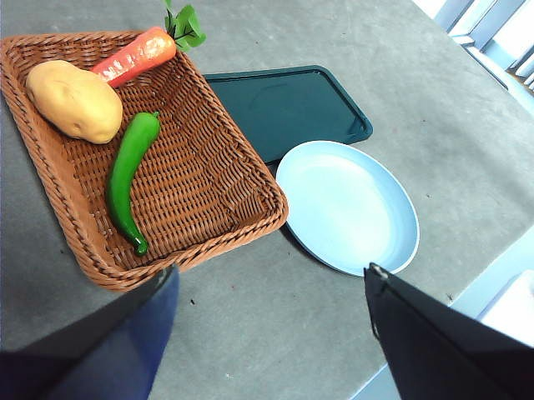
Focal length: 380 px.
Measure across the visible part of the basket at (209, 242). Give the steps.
Actual size ≈ 20.0 cm
Edges: (39, 178), (219, 100)
Size in pixels = √((219 - 39)² + (178 - 100)²) = 196 px
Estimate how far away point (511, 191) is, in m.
0.669
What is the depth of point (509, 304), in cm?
51.3
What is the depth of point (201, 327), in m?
0.349
